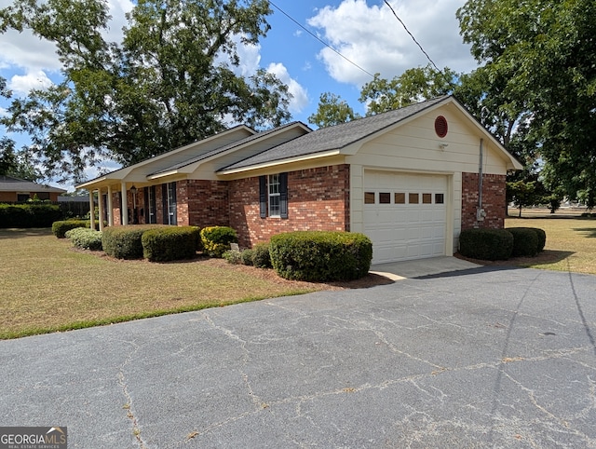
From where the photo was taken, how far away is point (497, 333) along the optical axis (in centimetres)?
491

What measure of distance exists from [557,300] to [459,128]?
680 centimetres

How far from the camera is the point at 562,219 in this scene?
116 ft

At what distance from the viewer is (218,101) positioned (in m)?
29.1

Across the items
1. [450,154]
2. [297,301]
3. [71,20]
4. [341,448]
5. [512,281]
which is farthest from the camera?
[71,20]

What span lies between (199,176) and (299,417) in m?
12.1

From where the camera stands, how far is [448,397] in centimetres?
327

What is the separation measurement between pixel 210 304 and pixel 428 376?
3.95 meters

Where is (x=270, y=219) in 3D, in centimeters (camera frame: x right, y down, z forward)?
(-90, -17, 1217)

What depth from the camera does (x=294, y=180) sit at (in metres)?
11.0

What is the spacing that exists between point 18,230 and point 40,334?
2913cm

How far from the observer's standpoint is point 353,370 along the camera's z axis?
3822 millimetres

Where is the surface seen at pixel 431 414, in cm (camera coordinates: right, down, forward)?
(107, 152, 299)

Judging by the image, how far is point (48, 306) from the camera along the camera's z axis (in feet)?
20.9

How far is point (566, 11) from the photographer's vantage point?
1507cm

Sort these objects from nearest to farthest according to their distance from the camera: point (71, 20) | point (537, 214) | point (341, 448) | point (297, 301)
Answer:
1. point (341, 448)
2. point (297, 301)
3. point (71, 20)
4. point (537, 214)

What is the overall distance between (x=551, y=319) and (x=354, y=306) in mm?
2892

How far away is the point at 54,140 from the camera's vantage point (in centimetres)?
2611

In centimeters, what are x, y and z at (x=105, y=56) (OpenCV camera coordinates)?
(-1495, -1307, 2905)

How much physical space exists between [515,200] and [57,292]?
46673 millimetres

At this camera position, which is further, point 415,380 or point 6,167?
point 6,167

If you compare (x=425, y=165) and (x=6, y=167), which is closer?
(x=425, y=165)

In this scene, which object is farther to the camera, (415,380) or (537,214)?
(537,214)
